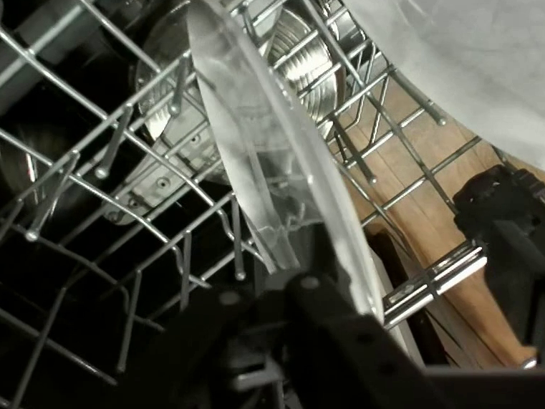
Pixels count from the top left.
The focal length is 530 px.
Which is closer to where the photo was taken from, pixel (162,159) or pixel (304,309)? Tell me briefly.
Pixel (304,309) is closer to the camera.
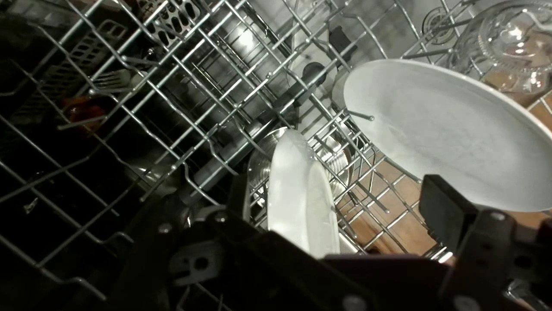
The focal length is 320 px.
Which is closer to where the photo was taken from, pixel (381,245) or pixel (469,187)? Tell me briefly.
Pixel (469,187) is closer to the camera.
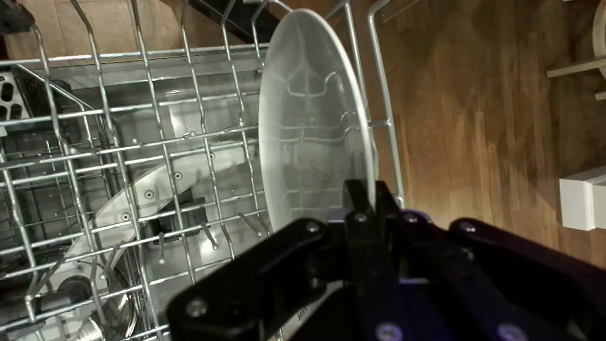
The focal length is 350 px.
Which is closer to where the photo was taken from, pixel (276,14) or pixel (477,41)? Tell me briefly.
Pixel (276,14) is closer to the camera.
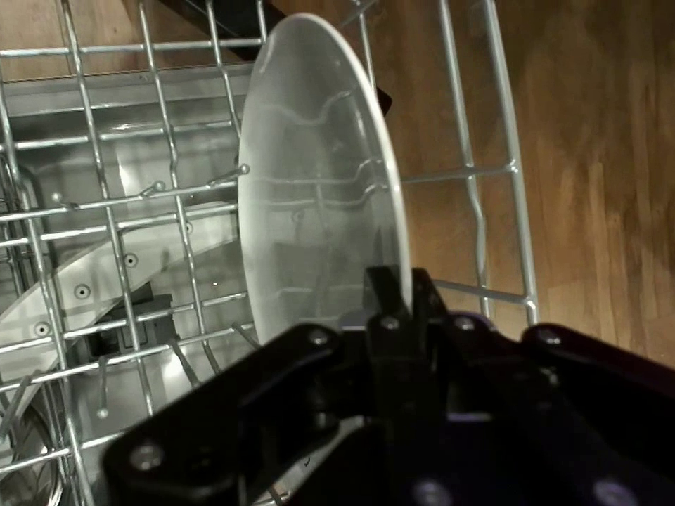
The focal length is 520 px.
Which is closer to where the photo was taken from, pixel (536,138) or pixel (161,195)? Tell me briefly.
Pixel (161,195) is closer to the camera.
